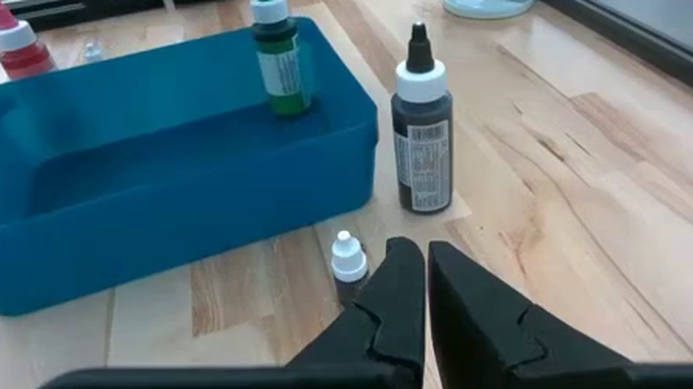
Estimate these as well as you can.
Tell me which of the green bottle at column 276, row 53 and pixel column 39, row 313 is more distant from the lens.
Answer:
green bottle at column 276, row 53
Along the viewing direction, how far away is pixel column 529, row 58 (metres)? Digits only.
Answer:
0.457
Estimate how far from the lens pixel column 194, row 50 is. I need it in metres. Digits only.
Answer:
0.405
